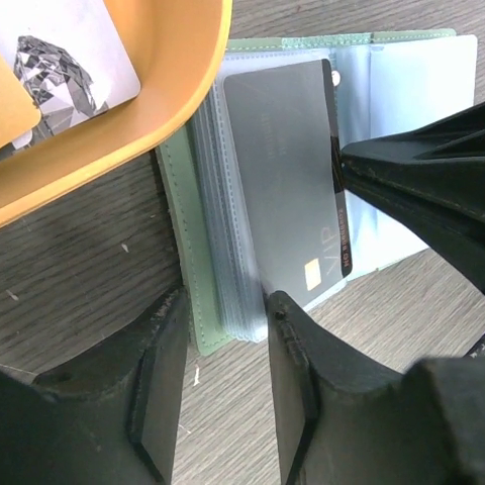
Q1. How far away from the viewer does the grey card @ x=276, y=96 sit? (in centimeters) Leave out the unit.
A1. 14.1

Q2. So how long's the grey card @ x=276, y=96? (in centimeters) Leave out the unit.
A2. 8.4

